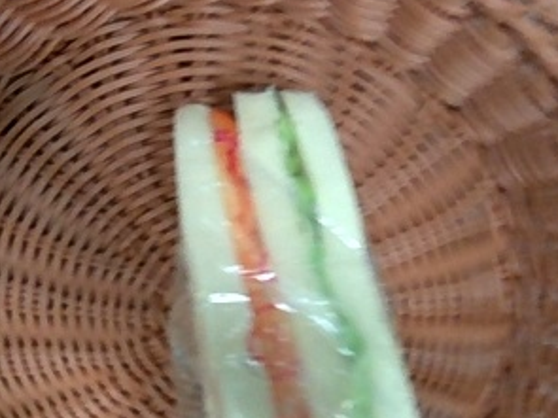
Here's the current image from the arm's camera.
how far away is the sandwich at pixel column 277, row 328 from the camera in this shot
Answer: 189 mm
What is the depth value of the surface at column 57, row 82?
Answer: 245 mm
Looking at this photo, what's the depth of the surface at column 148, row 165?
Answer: 252 mm
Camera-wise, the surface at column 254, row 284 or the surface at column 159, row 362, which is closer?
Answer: the surface at column 254, row 284
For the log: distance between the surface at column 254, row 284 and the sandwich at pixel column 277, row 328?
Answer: 14 mm
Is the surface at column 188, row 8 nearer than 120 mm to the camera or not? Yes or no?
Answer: no
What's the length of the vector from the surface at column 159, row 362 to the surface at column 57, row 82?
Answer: 105 mm
